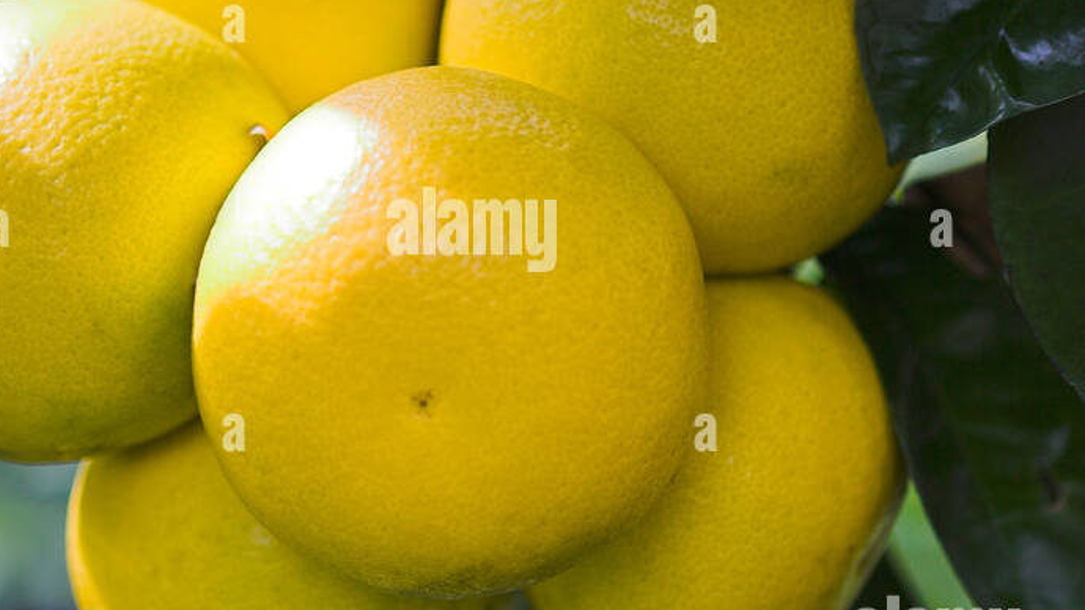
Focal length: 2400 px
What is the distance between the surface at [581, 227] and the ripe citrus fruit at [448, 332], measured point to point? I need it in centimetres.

about 3.2 centimetres

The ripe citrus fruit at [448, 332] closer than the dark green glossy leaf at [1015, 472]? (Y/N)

Y

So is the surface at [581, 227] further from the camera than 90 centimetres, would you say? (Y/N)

N

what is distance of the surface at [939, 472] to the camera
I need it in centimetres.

about 52.6 centimetres

